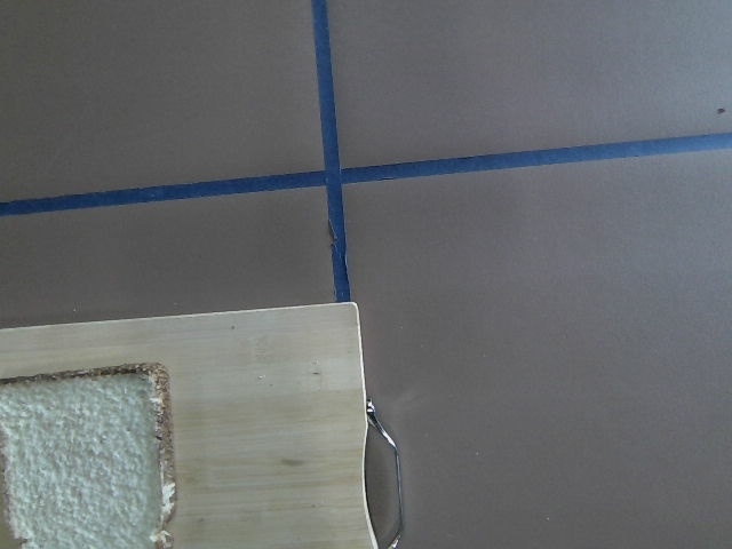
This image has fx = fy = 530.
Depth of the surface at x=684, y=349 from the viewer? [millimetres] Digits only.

350

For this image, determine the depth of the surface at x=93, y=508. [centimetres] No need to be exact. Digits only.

34

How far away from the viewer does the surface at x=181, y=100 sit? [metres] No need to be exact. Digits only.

0.36

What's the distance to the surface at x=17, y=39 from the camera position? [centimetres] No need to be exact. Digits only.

37

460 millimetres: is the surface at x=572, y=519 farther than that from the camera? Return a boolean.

false

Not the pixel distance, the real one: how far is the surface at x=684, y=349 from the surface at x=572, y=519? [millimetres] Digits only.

135

